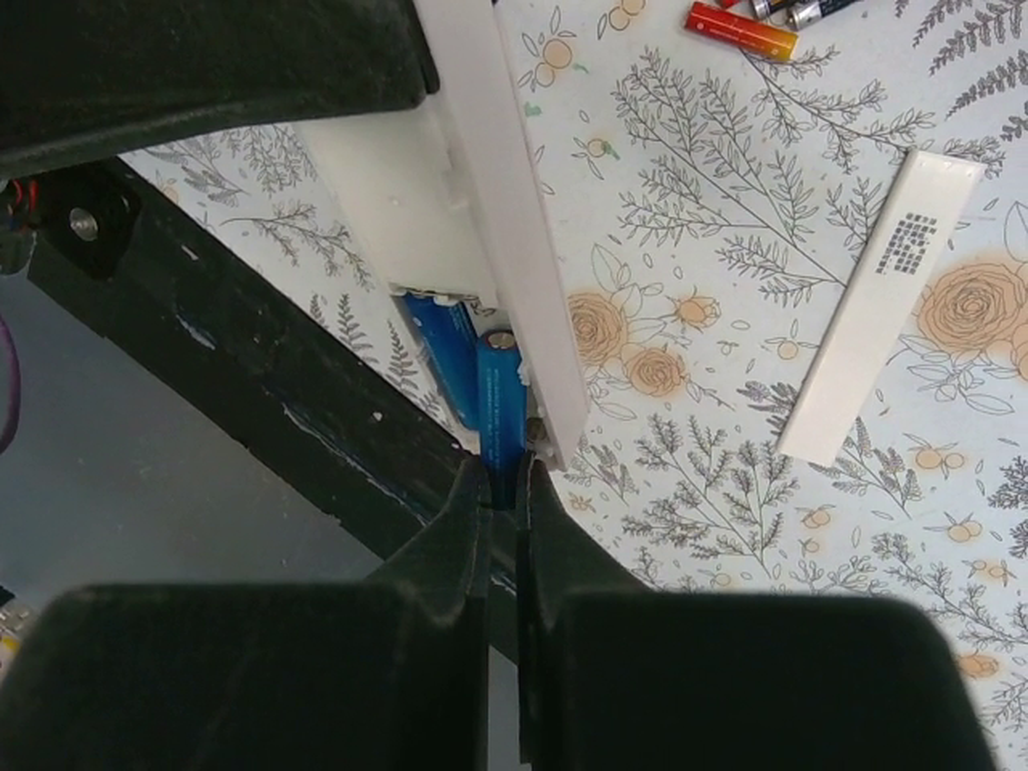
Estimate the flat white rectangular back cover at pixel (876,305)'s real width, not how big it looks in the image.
1.1in
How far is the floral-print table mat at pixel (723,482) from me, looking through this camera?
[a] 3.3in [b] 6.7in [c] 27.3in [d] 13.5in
d
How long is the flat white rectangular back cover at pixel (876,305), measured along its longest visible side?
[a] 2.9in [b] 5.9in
b
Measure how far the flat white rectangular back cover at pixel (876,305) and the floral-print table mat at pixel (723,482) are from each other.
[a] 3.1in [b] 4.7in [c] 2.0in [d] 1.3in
b
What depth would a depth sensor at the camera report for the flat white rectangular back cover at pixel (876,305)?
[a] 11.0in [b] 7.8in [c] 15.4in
a
